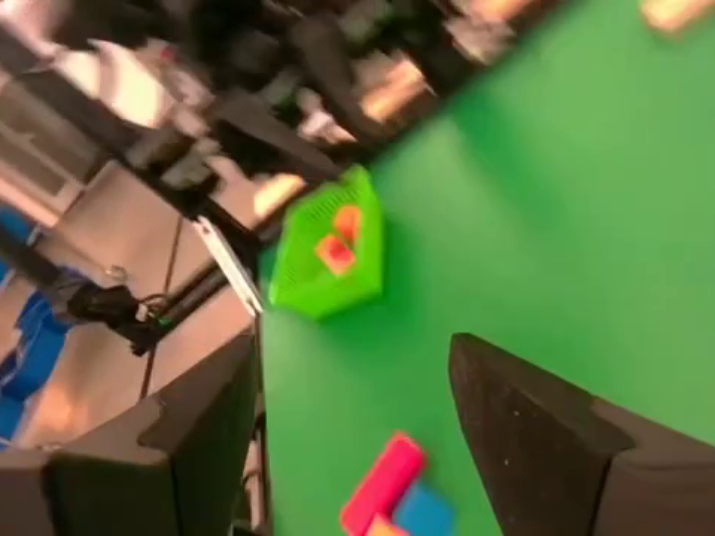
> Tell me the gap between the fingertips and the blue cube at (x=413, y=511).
24.8 centimeters away.
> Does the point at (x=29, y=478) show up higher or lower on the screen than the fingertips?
The point at (x=29, y=478) is lower in the frame.
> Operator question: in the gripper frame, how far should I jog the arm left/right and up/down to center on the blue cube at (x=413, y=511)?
You'd move 5.9 centimeters to the right and 19.7 centimeters down.
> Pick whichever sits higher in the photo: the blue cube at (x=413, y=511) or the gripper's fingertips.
In the photo, the gripper's fingertips appear higher than the blue cube at (x=413, y=511).
